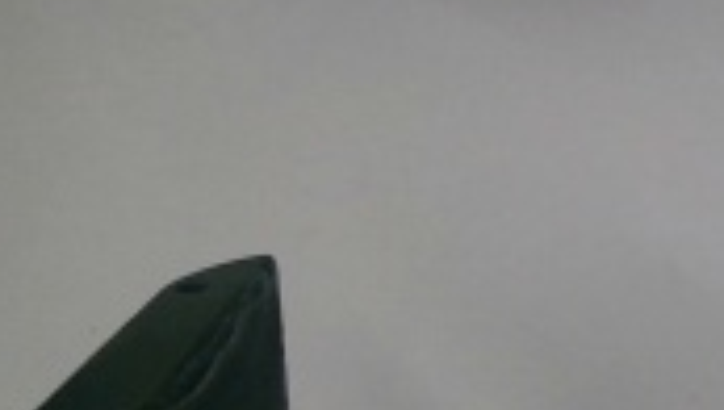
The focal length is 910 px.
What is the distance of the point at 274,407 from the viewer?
92 millimetres

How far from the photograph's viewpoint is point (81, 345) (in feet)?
0.550

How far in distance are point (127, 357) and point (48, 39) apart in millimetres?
171

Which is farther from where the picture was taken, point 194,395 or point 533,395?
point 533,395

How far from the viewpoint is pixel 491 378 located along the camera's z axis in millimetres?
148

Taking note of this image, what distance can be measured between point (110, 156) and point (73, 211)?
1.5 centimetres

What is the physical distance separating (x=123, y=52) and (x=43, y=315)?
7.6 cm

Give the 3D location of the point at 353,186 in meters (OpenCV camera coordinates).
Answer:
(-0.001, -0.004, 0.184)

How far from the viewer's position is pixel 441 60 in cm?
20.7

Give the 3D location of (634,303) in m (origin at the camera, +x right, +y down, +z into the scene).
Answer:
(0.048, 0.017, 0.153)

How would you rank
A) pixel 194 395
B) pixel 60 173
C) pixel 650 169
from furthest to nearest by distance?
pixel 60 173, pixel 650 169, pixel 194 395

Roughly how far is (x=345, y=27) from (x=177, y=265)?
0.075 metres

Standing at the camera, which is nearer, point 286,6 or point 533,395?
point 533,395

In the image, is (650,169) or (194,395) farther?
(650,169)

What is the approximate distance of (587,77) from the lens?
196 millimetres

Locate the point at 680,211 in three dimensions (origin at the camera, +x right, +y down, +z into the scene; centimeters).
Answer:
(6.0, 0.1, 16.6)

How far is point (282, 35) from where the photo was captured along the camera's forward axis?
0.726ft

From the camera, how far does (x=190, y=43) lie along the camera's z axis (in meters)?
0.224

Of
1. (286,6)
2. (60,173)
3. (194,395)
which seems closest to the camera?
(194,395)

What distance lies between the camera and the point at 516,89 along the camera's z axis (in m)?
0.196

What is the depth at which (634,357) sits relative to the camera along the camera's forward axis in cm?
14.6

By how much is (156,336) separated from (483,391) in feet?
0.251

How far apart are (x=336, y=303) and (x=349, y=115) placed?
50 mm
